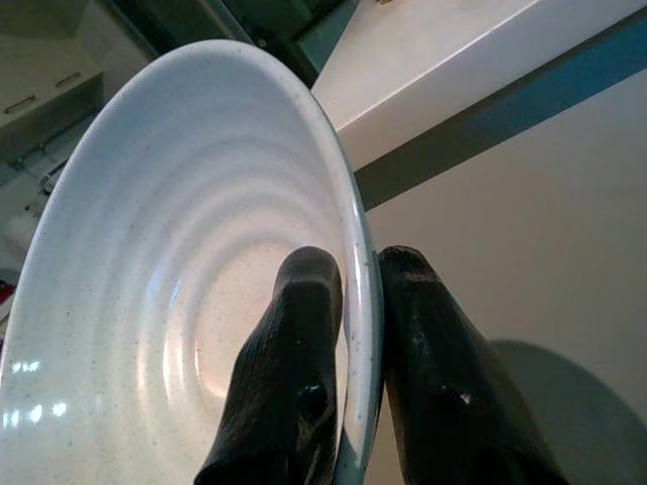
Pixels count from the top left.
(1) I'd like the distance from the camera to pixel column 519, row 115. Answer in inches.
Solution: 11.2
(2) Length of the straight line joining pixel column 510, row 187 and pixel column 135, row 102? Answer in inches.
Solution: 10.8
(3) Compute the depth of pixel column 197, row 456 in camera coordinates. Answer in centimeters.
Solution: 13.9
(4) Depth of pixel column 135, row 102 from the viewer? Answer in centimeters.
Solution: 14.8
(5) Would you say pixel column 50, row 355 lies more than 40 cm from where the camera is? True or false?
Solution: false
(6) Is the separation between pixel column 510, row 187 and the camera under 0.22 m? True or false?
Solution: false
